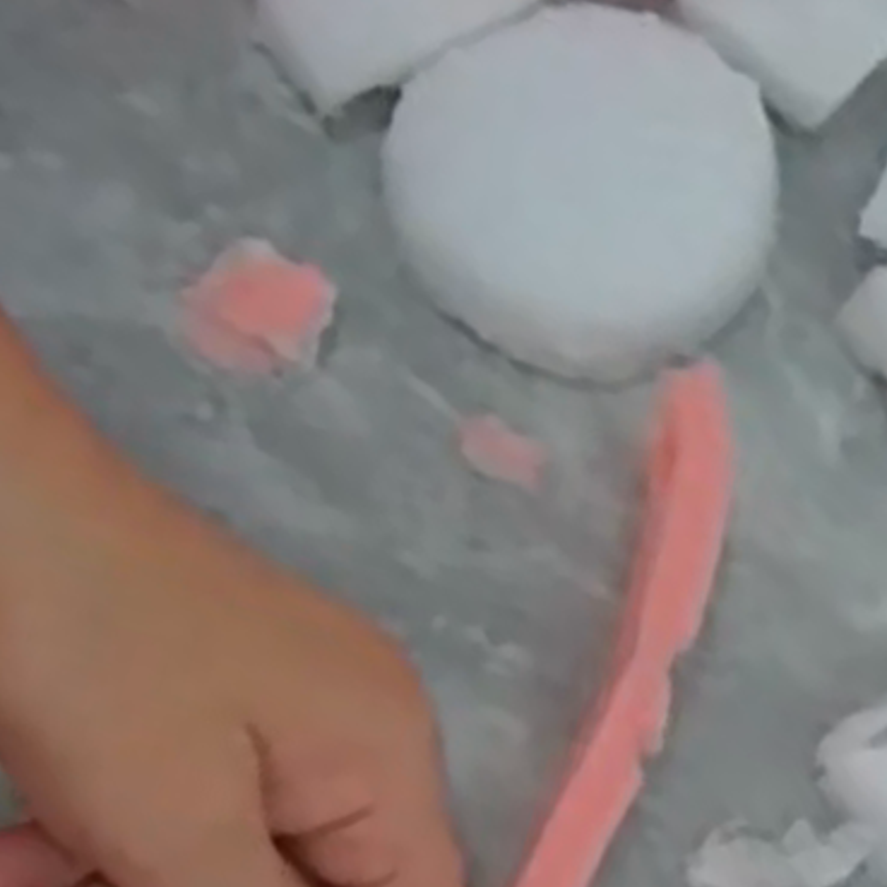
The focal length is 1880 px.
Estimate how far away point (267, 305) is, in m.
0.370
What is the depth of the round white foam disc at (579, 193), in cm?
38.4
